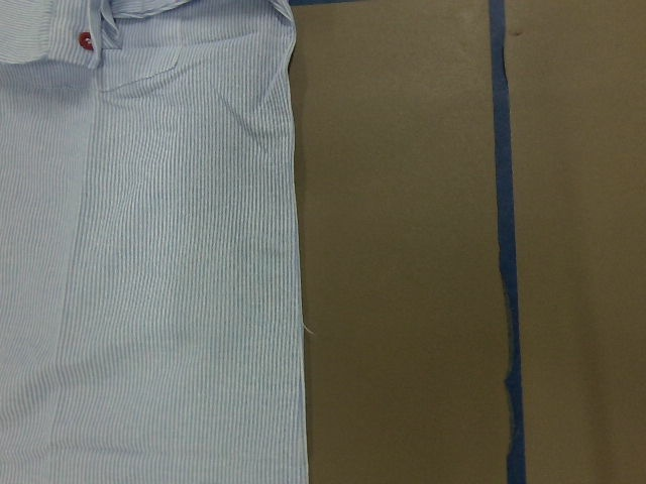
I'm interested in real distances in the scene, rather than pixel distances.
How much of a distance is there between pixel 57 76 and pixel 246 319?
23.0 centimetres

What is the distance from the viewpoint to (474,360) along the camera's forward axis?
0.27 metres

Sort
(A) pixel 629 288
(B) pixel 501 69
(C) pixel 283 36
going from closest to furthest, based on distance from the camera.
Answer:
1. (A) pixel 629 288
2. (B) pixel 501 69
3. (C) pixel 283 36

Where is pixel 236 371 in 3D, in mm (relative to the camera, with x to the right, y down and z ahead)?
(-53, 80, 284)

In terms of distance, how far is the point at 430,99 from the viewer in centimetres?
30.2

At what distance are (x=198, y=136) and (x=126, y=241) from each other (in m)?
0.08

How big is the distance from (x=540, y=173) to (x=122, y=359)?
28.3 cm

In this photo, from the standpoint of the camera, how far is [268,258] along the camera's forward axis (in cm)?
29.3

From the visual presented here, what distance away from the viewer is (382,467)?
266mm

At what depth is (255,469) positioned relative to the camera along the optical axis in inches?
10.73

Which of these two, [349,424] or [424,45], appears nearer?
[349,424]

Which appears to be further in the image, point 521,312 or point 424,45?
point 424,45

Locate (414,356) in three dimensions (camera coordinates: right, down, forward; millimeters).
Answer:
(53, 68, 274)

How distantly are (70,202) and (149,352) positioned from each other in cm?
11.9

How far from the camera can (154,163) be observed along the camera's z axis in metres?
0.32

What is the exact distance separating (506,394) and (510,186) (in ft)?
0.40

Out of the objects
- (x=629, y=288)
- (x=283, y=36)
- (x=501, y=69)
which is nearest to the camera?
(x=629, y=288)

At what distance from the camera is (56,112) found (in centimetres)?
33.5

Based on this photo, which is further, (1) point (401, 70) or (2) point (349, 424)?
(1) point (401, 70)

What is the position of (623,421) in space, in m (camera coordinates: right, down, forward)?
(0.163, 0.099, 0.253)

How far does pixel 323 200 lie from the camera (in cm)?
29.9

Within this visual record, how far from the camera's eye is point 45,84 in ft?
1.11

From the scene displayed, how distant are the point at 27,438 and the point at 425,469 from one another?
9.68 inches
